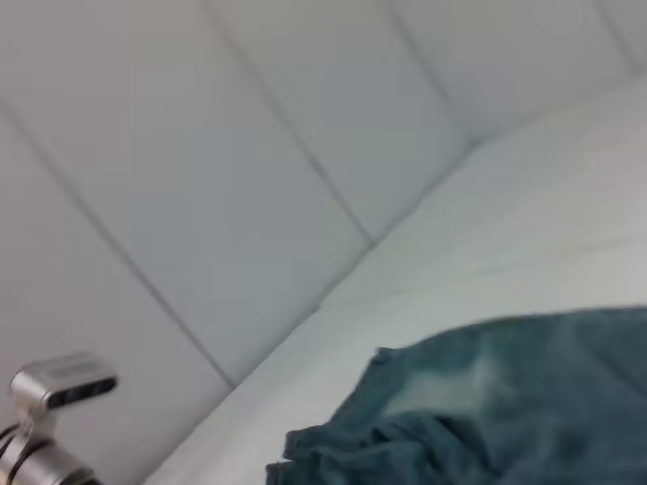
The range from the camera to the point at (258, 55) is 112.4 cm.
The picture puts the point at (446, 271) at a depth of 82.0 cm.
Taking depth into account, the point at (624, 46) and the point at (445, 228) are 42.2 cm apart.
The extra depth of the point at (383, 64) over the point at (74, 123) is 31.4 cm.
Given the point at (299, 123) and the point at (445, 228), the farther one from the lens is the point at (299, 123).
